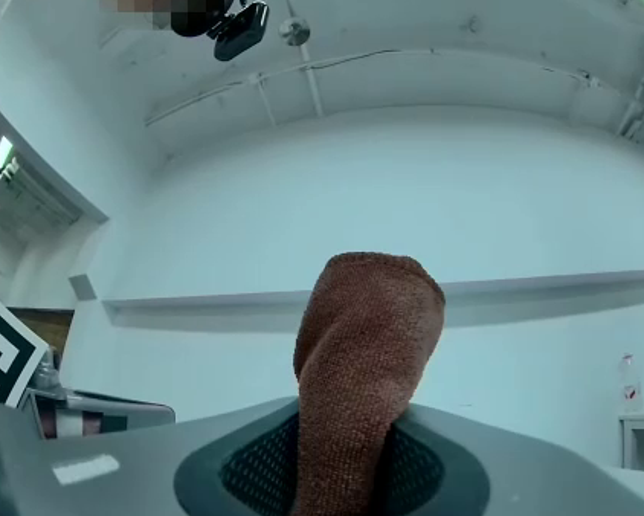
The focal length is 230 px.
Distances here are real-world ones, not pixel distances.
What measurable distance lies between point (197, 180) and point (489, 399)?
222.0 cm

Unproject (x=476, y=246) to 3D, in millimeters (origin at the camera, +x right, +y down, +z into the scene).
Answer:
(661, -63, 869)

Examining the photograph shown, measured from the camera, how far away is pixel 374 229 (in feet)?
3.405

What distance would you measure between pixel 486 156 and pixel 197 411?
6.855ft

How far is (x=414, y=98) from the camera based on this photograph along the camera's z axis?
154.7 cm

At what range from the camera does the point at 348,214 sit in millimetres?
1123

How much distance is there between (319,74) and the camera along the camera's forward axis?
1512 mm

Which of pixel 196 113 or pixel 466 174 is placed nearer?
pixel 466 174

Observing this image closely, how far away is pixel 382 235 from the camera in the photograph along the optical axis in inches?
39.79

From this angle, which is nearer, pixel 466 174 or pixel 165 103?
pixel 466 174

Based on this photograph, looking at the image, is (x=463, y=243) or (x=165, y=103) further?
(x=165, y=103)

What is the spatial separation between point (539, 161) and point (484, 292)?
1021 millimetres

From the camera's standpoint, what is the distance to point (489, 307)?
831 mm

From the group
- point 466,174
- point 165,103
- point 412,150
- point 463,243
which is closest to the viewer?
point 463,243

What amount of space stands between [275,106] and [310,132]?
0.425m

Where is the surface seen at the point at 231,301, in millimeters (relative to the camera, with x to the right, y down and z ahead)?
(-453, 208, 1100)

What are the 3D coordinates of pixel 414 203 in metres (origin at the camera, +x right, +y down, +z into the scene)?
(0.444, -0.272, 1.067)

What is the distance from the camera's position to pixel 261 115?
1795mm

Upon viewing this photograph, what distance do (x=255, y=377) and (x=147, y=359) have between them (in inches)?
30.48

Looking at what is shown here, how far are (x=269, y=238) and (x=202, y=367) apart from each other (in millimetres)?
731

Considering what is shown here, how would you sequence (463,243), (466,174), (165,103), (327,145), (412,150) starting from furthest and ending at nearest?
(165,103), (327,145), (412,150), (466,174), (463,243)

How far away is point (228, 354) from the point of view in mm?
1019

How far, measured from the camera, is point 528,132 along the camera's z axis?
47.49 inches
